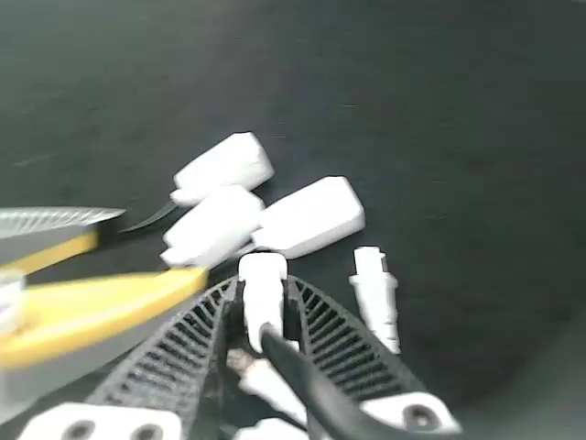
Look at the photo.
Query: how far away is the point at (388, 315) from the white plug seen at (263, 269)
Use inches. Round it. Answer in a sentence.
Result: The actual distance between the white plug seen at (263, 269) and the point at (388, 315) is close to 4 in.
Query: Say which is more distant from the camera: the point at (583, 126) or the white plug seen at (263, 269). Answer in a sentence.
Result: As for the point at (583, 126) and the white plug seen at (263, 269), the farther away is the point at (583, 126).
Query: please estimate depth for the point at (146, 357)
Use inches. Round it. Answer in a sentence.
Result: Seen from the camera, the point at (146, 357) lies at a depth of 4 in.
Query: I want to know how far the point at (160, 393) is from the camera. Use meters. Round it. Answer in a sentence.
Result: The estimated depth of the point at (160, 393) from the camera is 0.08 m.
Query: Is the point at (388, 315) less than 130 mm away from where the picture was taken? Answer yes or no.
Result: no
